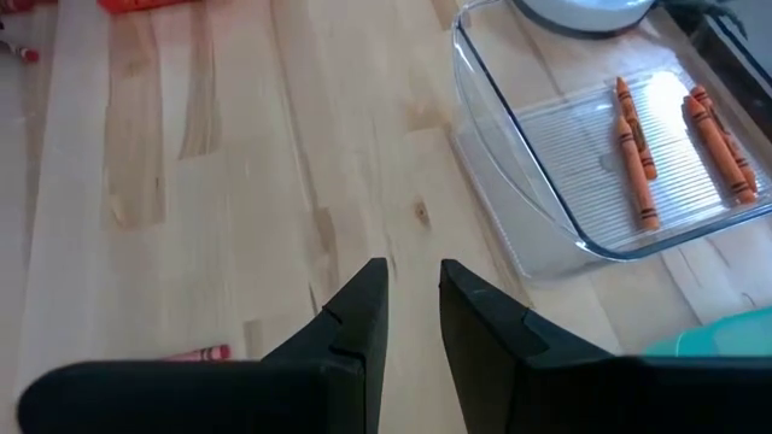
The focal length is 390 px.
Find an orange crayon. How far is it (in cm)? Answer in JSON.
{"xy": [712, 134], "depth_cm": 28.8}
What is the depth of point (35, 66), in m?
0.323
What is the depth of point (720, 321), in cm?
20.4
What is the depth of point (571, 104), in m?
0.309
